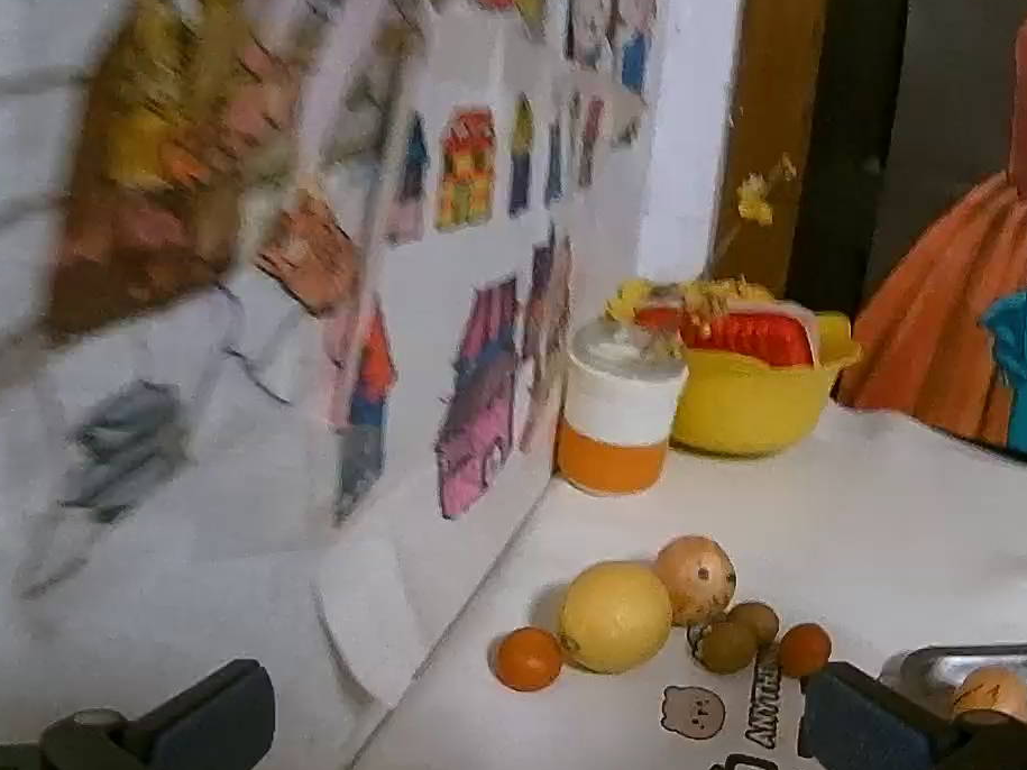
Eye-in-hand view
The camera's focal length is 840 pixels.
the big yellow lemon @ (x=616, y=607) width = 0.06 meters
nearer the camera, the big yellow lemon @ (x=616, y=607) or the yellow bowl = the big yellow lemon
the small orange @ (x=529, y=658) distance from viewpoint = 0.40 meters
